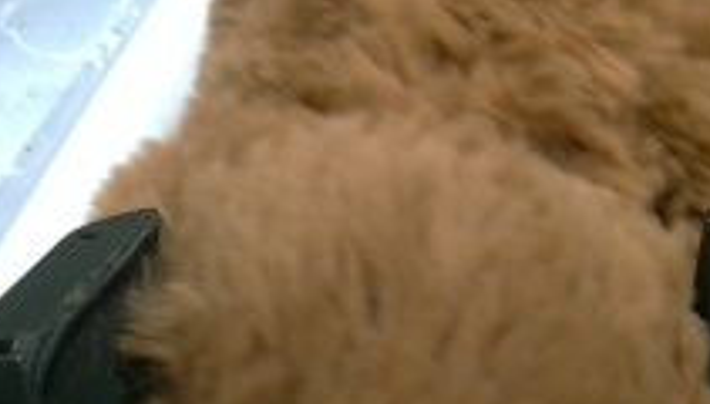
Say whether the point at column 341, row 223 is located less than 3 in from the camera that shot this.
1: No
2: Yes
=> 1: No
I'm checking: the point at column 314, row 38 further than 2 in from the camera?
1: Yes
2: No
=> 1: Yes
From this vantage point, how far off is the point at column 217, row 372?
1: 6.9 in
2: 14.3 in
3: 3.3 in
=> 3: 3.3 in
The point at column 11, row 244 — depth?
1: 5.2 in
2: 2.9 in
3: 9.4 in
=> 3: 9.4 in
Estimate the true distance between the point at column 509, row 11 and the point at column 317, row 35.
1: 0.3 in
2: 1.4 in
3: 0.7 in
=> 2: 1.4 in
